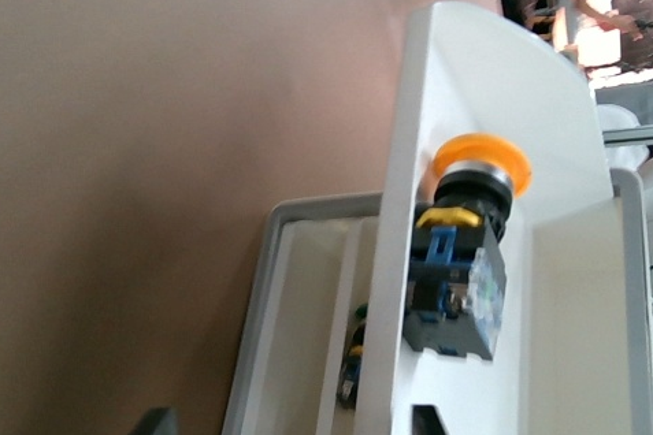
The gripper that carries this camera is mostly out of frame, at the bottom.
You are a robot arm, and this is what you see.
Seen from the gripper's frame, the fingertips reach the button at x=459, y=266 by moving 0.059 m to the right, 0.044 m up and 0.040 m forward.
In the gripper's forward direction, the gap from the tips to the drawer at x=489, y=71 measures 0.138 m.
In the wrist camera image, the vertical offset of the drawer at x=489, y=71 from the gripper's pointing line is 0.136 m up.
